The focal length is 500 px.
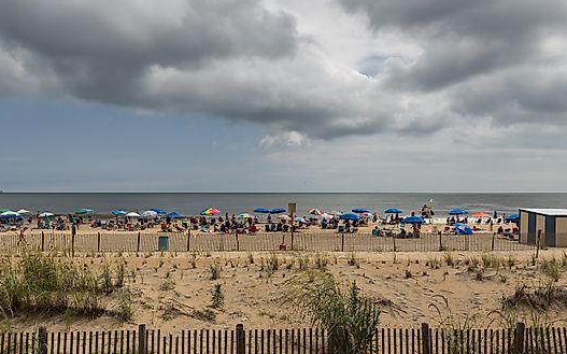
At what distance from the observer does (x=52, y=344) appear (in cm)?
917

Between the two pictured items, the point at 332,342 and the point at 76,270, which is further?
the point at 76,270

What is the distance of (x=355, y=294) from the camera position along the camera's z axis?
30.6 feet

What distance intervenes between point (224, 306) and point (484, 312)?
7.10 m

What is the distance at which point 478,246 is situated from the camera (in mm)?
28309

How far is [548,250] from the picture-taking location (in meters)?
26.6

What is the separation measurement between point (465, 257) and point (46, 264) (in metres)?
16.3

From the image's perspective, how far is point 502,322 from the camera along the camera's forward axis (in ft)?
41.7

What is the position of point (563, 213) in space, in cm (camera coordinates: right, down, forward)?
(1700, 231, 3086)

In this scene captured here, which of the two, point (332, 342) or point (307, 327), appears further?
point (307, 327)

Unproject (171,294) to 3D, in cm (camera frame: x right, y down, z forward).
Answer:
(-322, 339, 1410)

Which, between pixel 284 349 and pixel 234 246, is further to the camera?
pixel 234 246

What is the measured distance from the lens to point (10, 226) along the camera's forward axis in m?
49.7

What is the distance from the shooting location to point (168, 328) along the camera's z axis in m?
11.5

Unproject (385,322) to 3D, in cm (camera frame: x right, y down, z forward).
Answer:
(262, 375, 1268)

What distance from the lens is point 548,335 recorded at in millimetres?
8937

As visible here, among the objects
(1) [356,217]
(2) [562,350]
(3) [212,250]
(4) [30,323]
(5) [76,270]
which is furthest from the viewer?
(1) [356,217]

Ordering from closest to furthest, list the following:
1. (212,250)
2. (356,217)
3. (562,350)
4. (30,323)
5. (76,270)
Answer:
(562,350) < (30,323) < (76,270) < (212,250) < (356,217)

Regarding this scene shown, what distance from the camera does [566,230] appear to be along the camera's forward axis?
3000cm

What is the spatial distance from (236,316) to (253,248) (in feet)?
53.5

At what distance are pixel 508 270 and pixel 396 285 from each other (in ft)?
15.7

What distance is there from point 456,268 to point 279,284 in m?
7.19

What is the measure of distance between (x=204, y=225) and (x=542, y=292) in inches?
1449
